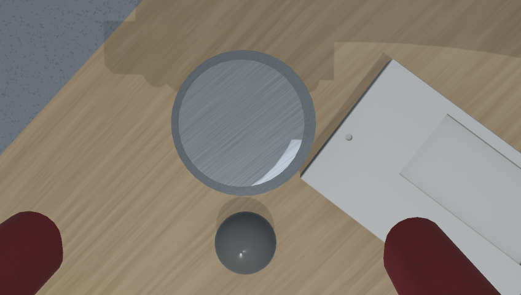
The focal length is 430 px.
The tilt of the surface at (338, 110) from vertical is 90°.
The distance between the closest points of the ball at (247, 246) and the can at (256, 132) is 3.0 cm.
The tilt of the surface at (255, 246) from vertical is 64°.
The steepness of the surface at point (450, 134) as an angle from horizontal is 0°.
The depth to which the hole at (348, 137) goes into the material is 0.3 cm.
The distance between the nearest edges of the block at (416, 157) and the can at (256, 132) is 1.0 cm.
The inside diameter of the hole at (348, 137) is 0.4 cm.
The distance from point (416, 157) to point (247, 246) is 11.5 cm.
